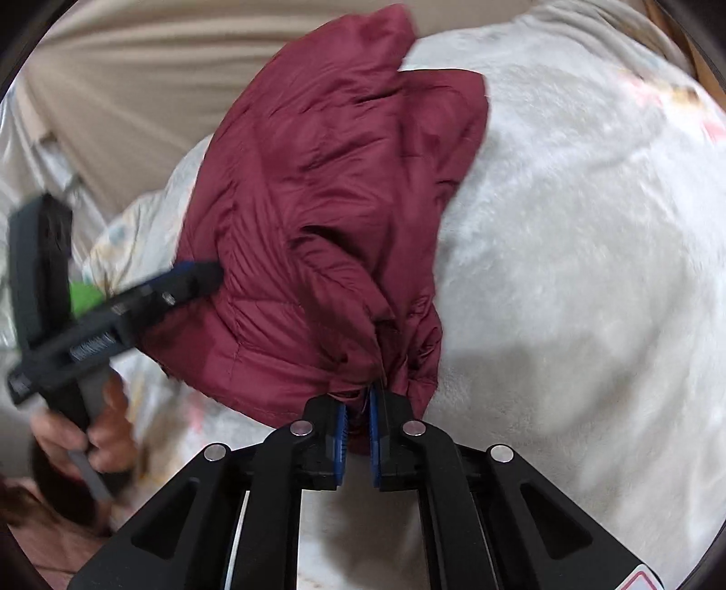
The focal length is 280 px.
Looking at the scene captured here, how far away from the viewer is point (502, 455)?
0.06 m

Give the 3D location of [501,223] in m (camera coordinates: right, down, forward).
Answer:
(0.076, -0.044, 0.135)

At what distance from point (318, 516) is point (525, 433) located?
99 mm

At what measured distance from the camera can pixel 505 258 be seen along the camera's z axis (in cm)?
12.5

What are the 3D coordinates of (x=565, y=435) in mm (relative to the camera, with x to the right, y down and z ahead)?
(75, 49, 75)

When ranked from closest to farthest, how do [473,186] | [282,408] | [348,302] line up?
[348,302] → [282,408] → [473,186]

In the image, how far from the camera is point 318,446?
72 mm

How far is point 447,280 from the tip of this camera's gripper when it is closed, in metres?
0.06

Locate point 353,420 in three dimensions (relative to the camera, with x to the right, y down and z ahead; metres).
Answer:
(-0.003, 0.042, 0.096)

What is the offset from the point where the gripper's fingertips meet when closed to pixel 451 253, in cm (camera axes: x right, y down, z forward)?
(4.6, -6.3, 1.2)

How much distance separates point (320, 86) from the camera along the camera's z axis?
11.6cm

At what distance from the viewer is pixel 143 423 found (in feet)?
0.72

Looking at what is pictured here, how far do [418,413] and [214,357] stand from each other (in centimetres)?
11.2

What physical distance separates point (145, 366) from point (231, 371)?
258mm

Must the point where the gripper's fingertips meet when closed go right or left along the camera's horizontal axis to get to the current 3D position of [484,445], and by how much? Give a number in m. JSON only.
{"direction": "right", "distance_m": 0.045}

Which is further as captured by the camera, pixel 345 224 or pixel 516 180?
pixel 516 180

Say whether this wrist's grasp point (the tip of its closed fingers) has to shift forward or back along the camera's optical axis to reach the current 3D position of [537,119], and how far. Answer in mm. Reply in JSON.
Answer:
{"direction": "forward", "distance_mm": 36}

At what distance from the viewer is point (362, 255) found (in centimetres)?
10.3

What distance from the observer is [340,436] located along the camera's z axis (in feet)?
0.25

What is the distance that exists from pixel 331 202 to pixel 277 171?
0.139 ft

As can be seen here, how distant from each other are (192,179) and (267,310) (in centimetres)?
67.1

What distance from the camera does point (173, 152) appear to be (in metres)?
0.60

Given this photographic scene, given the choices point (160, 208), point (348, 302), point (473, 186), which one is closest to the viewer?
point (348, 302)

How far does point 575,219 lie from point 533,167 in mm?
53

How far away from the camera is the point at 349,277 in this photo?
0.322ft

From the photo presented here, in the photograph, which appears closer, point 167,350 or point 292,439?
point 292,439

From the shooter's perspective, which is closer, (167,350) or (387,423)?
(387,423)
